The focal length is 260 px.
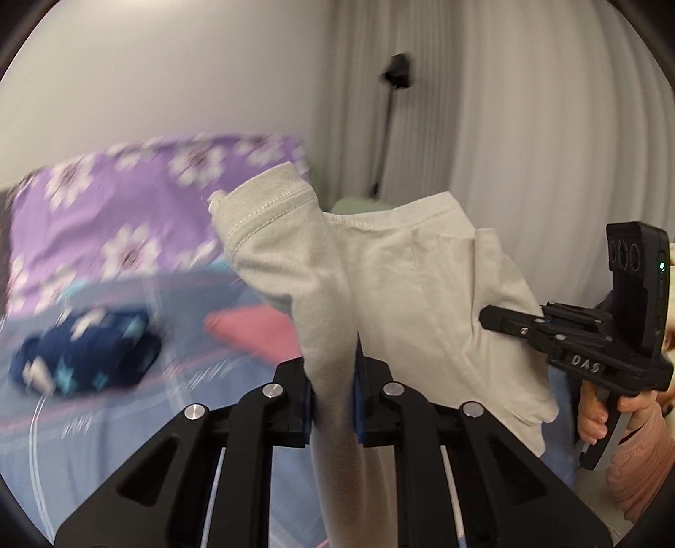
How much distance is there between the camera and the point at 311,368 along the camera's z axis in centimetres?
8.2

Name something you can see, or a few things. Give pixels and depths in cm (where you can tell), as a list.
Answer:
- pink garment (252,332): 40.1 cm
- purple flowered pillow (126,202): 72.1 cm
- small beige garment (379,269)

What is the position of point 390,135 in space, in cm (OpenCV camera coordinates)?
(27.3, -67.9, 113.0)

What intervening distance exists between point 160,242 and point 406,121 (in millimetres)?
1166

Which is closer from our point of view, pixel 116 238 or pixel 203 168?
pixel 116 238

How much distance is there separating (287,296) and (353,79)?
1.51 metres

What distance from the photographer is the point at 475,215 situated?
930 mm

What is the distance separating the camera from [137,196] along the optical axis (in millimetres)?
752

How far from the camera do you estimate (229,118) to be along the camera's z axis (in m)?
1.04

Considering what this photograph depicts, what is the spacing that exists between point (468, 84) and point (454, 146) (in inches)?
11.71

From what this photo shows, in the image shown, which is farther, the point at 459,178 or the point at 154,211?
the point at 459,178

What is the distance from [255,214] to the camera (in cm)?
10.1

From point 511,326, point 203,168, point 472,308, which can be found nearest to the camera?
point 511,326

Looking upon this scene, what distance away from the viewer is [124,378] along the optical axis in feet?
0.90

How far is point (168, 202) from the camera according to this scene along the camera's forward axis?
2.748ft

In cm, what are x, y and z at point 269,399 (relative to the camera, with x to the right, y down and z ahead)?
(-2.0, 3.8, 7.1)

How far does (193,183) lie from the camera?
0.91m

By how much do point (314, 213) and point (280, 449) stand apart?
26.6cm
